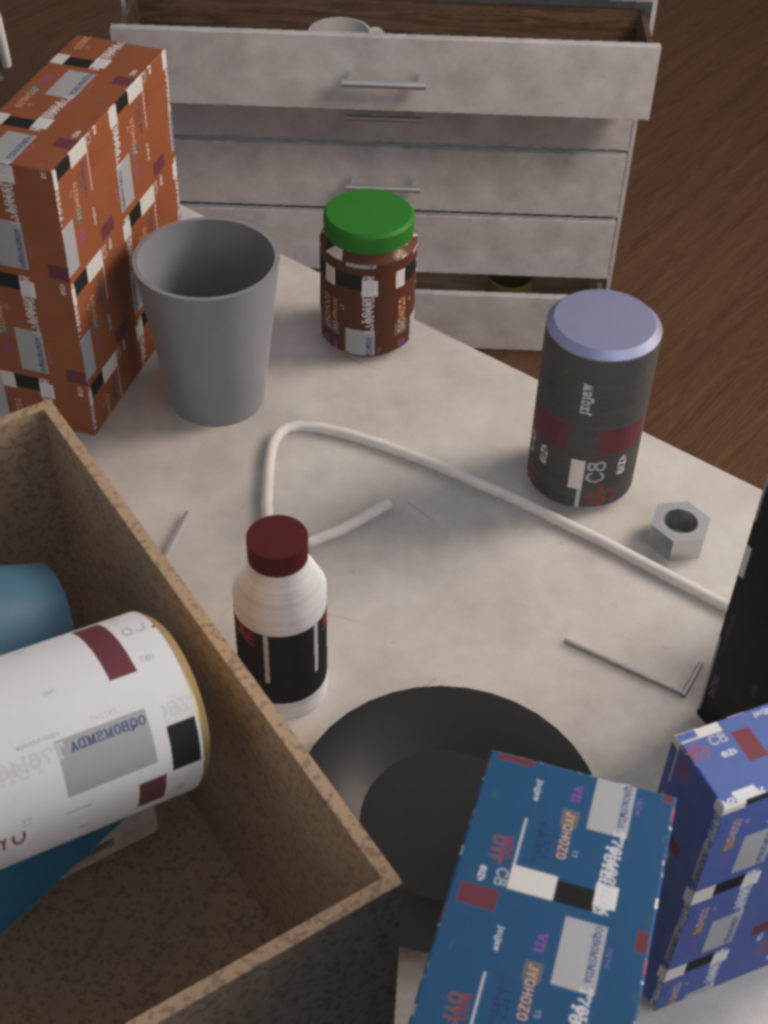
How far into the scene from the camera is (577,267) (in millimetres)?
2292

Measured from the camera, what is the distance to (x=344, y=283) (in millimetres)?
903

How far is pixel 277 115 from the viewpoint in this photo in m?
2.12

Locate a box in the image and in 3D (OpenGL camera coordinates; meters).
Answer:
[81,225], at (-0.175, 0.166, -0.797)

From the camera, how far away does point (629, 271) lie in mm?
2548

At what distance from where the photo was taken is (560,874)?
416 mm

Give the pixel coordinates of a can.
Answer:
(592, 397)

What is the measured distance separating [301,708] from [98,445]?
0.25 meters

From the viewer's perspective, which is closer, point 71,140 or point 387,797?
point 387,797

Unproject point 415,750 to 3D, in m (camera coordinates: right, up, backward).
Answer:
(0.016, -0.123, -0.708)

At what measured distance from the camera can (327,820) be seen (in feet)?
1.64

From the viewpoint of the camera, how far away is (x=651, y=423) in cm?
224.1

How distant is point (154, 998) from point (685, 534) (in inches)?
15.61

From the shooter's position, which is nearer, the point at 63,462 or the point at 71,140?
the point at 63,462

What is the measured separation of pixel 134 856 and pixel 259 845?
0.305ft

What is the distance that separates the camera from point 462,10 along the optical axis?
202.3 centimetres

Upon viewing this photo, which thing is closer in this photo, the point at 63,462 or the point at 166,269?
the point at 63,462

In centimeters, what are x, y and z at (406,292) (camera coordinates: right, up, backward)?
(1.5, 14.6, -91.8)

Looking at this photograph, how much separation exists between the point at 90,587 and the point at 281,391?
0.857ft
